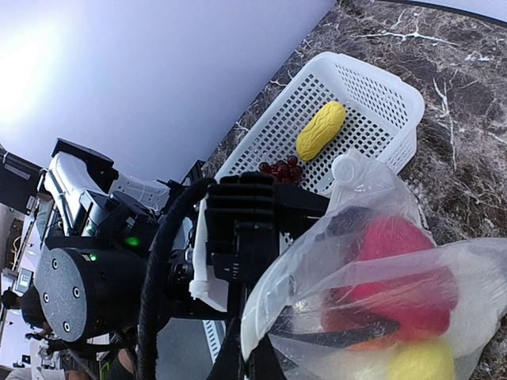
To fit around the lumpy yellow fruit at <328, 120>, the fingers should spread 48 millimetres.
